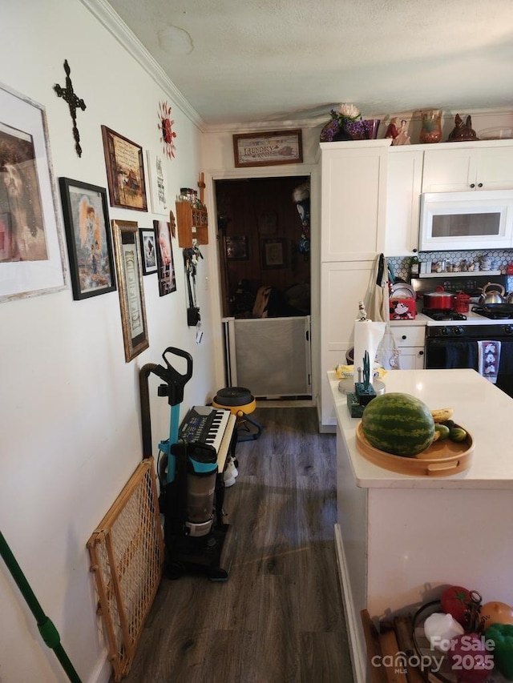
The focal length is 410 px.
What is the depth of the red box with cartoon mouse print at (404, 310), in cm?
335.4
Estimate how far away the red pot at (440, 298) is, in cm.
346.9
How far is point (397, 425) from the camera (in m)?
1.164
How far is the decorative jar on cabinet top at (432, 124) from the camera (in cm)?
321.3
